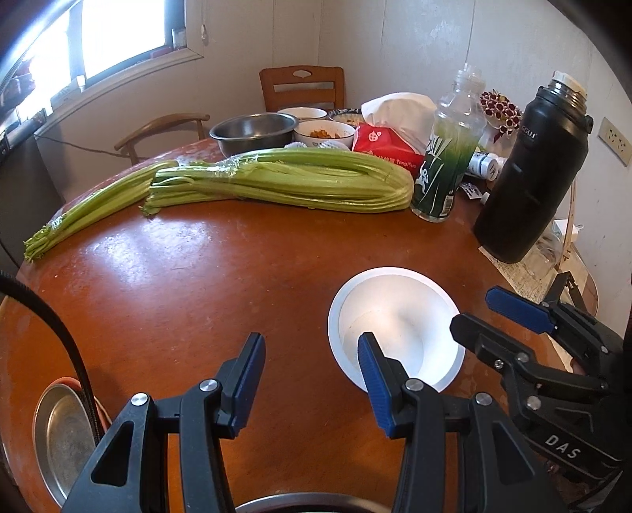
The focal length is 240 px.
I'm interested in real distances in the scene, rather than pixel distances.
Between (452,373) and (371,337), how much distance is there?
0.09 metres

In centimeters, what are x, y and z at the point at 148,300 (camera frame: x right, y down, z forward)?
(-18.5, 2.8, 22.5)

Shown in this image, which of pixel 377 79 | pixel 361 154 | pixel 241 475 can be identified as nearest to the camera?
pixel 241 475

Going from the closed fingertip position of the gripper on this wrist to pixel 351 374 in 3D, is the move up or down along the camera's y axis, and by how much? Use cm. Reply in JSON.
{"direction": "down", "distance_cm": 2.8}

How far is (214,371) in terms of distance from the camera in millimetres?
188

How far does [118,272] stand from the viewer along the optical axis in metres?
0.24

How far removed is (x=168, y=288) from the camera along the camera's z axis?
23.6 cm

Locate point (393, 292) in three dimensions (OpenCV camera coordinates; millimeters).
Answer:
(68, 15, 200)

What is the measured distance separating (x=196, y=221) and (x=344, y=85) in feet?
3.61

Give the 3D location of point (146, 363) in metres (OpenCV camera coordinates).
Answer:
(-0.162, 0.085, 0.183)

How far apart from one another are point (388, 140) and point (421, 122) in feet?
0.23

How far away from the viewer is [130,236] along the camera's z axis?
11.17 inches

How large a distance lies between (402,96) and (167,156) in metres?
0.52

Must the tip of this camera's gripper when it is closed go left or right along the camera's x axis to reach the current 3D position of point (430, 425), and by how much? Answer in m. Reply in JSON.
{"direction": "right", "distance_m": 0.035}

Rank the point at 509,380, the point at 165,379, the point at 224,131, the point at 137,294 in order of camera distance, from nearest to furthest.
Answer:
the point at 509,380
the point at 165,379
the point at 137,294
the point at 224,131

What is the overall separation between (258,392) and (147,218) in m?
0.31

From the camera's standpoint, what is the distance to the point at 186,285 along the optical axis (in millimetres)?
240

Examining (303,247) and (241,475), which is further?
(303,247)

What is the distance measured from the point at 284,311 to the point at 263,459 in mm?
137

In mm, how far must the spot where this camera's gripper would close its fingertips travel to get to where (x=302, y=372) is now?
79

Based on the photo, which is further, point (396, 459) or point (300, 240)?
point (300, 240)

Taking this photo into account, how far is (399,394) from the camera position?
0.239 ft

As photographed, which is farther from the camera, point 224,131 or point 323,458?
point 224,131

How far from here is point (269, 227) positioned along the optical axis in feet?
0.98

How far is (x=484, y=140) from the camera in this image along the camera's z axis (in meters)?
0.46

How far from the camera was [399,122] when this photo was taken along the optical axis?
0.31m

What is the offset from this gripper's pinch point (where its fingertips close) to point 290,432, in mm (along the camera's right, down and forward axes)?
(-18, 89, 31)
